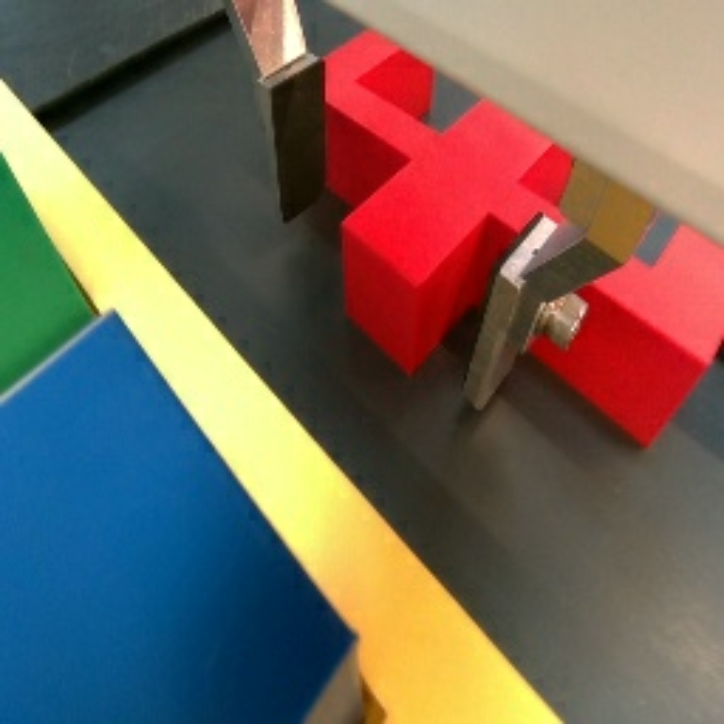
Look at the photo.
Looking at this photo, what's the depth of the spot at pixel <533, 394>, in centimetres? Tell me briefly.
Measured from the camera, the spot at pixel <533, 394> is 13.9 centimetres away.
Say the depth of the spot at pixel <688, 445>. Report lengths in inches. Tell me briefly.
The spot at pixel <688, 445> is at a depth of 5.1 inches.
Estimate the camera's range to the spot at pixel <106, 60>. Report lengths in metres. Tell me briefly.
From the lens, the spot at pixel <106, 60> is about 0.227 metres away.
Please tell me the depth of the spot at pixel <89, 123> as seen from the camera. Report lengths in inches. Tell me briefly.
The spot at pixel <89, 123> sits 8.7 inches from the camera.
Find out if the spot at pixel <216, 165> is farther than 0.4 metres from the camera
Nope.
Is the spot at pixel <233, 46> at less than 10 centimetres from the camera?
Nope.
